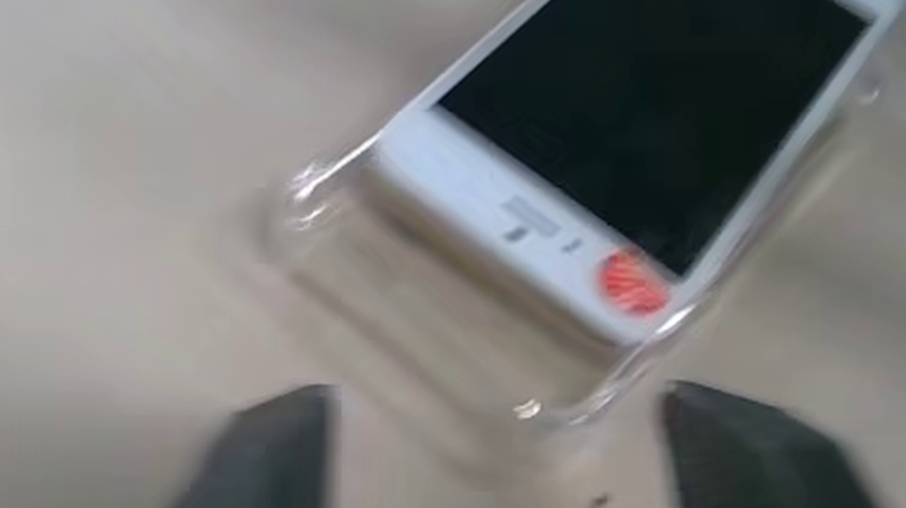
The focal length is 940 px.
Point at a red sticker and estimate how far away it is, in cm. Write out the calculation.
Position in the image: (624, 281)
Edge pixels: (608, 259), (655, 311)
Span in the image = √((655 − 608)² + (311 − 259)²) = 70 px
True span ≈ 1.1 cm
Distance = focal length × true span / span in the image = 940 × 1.1 / 70 = 14.8 cm
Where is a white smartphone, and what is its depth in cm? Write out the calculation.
Position in the image: (615, 138)
Edge pixels: (524, 3), (781, 182)
Span in the image = √((781 − 524)² + (182 − 3)²) = 313 px
True span ≈ 5.6 cm
Distance = focal length × true span / span in the image = 940 × 5.6 / 313 = 16.8 cm
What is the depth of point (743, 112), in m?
0.167
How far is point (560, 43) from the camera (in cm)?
16.7
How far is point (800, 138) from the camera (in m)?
0.166
